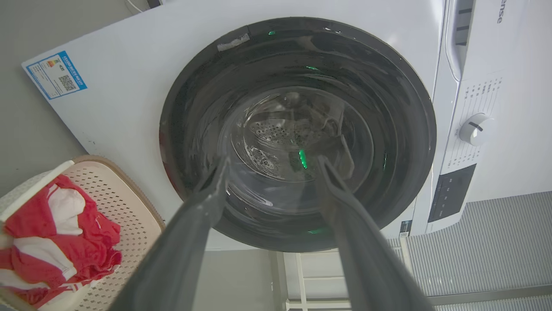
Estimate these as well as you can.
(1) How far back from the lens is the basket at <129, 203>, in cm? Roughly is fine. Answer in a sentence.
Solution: I'd estimate 47cm.
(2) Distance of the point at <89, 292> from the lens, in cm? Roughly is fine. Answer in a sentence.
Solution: Its depth is about 43cm.
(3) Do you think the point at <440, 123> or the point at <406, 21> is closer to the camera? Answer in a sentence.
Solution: The closer one is the point at <406, 21>.
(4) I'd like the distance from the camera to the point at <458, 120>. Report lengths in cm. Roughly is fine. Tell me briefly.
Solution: 37cm from the camera.
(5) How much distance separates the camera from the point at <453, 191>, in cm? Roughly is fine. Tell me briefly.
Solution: Close to 47cm.
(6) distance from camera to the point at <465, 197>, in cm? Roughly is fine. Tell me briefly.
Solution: 49cm.
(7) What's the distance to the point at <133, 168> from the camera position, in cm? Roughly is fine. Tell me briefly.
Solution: Roughly 48cm.
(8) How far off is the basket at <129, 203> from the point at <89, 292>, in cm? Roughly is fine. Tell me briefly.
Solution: ~20cm
